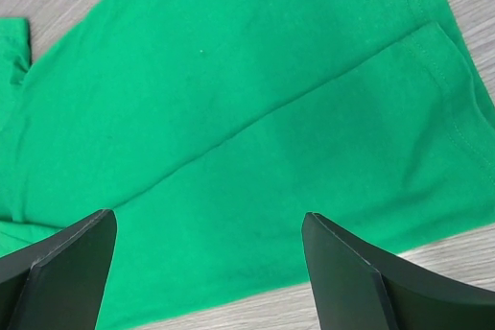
> Estimate depth: the green cloth located at (x=251, y=85). (in m)
0.298
> Give the lateral move that would center the gripper on the green cloth located at (x=251, y=85). (in m) Count right as positive.
0.032
